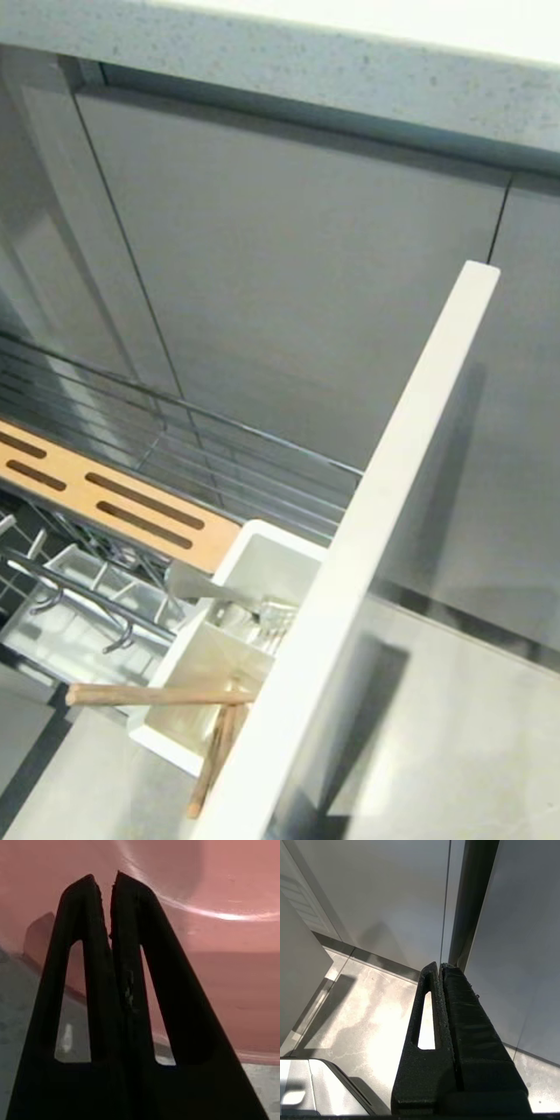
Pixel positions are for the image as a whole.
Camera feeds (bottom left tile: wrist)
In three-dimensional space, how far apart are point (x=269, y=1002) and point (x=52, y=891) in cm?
6.5
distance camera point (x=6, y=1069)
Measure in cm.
15.0
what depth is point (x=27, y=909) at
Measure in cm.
14.4
